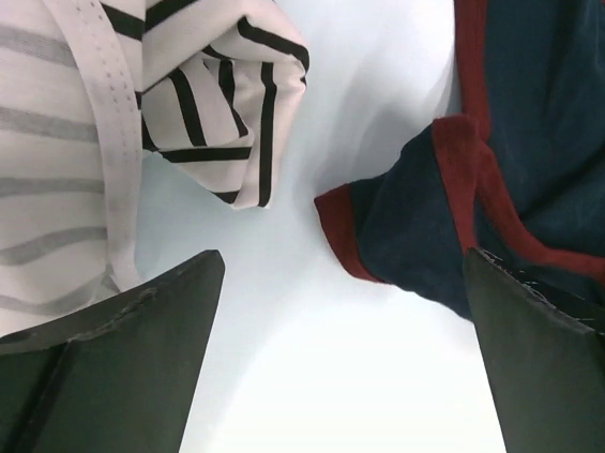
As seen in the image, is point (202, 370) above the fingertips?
no
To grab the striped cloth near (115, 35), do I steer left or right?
left
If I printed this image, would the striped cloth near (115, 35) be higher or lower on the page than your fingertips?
higher
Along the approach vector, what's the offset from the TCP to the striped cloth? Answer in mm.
14 millimetres
